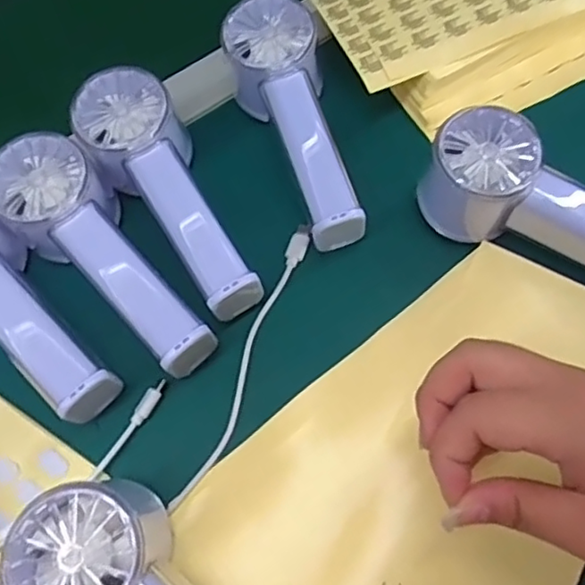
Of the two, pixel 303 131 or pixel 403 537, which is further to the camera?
pixel 303 131

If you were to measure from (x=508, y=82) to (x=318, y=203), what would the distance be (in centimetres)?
15.4

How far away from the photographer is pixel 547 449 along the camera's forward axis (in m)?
0.229

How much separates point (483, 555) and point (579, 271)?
5.99 inches

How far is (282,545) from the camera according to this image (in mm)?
311

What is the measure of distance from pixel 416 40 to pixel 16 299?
0.900 ft

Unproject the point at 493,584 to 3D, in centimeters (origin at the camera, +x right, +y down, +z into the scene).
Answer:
(9.1, 13.2, 29.3)

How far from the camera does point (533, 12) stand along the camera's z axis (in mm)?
374

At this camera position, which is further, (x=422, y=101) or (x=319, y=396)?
(x=422, y=101)

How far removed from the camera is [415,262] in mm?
364

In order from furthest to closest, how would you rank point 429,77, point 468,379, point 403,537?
point 429,77, point 403,537, point 468,379

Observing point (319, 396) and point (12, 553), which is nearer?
point (12, 553)

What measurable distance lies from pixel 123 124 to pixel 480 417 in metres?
0.247

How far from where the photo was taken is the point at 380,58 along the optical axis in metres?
0.376

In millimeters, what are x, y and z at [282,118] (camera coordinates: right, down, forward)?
(-6, -100, 359)

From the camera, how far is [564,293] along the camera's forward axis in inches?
13.24

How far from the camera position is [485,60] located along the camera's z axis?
37.5 cm

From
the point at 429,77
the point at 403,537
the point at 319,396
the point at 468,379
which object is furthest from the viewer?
the point at 429,77

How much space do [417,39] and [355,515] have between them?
27.6cm

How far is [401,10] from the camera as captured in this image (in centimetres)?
38.9

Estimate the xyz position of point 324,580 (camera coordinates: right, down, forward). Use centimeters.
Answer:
(1.5, 13.2, 30.1)

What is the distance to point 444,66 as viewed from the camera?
1.224ft

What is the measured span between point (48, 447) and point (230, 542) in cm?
11.0
